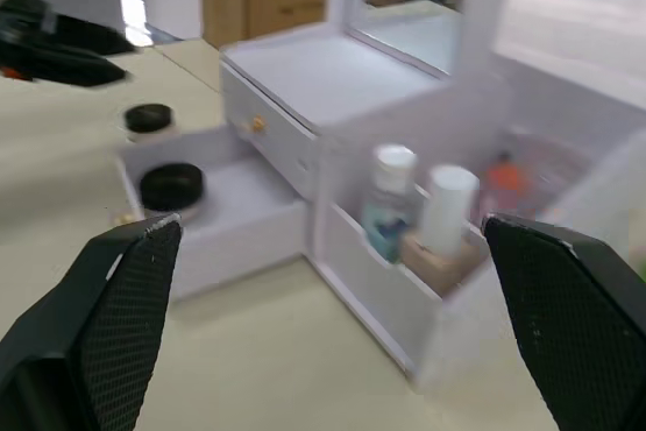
Q1. What width must the gripper clear to close on the white cap at (395, 167)? A rough figure will do. Write numbers in words.
A1. two centimetres

